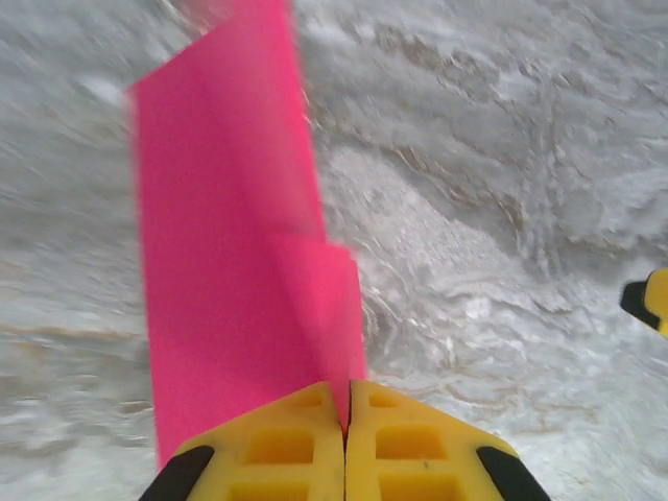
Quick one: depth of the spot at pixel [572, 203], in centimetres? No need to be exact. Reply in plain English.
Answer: From the viewpoint of this photo, the spot at pixel [572, 203] is 36 centimetres away.
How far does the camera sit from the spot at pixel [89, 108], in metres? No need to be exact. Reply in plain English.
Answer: In camera coordinates, the spot at pixel [89, 108] has a depth of 0.22 metres.
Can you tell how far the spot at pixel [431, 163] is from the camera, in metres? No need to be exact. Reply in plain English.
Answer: In camera coordinates, the spot at pixel [431, 163] has a depth of 0.31 metres.
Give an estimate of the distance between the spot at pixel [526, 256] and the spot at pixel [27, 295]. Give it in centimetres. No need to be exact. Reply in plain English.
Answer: The segment joining the spot at pixel [526, 256] and the spot at pixel [27, 295] has a length of 32 centimetres.
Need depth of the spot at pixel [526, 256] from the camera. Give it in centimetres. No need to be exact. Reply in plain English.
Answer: From the viewpoint of this photo, the spot at pixel [526, 256] is 32 centimetres away.
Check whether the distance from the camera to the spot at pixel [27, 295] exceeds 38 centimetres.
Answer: No.
